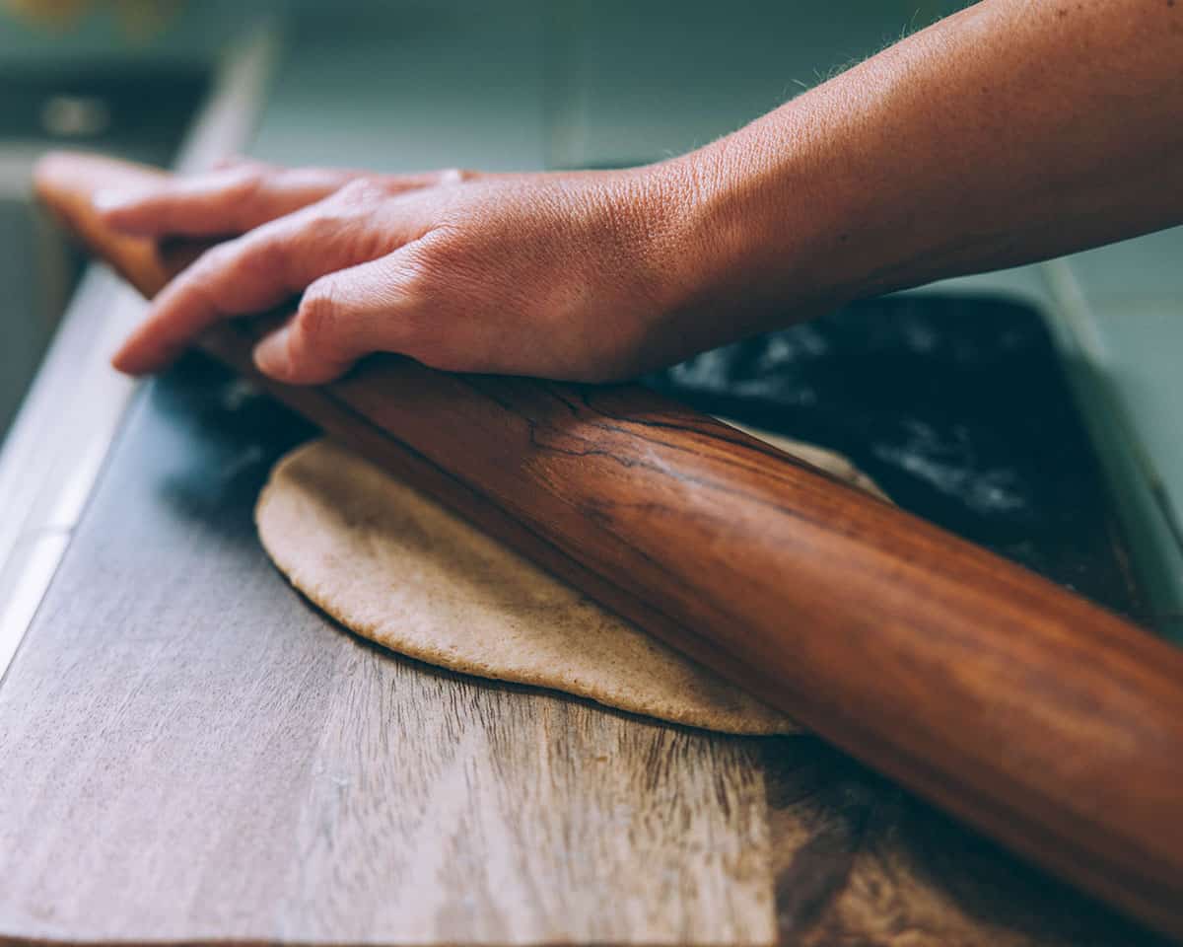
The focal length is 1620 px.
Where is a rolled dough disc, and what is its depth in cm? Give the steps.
Location: (477, 593)
Endpoints: (259, 508), (794, 726)
Span in pixels = sqrt((794 - 259)**2 + (726 - 508)**2) = 578 px
Physical span ~ 14.5 cm
Depth = focal length * physical span / span in pixels = 1620 * 14.5 / 578 = 40.6 cm
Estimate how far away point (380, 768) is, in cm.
36.7
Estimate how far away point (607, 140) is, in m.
0.61
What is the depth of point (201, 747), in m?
0.37
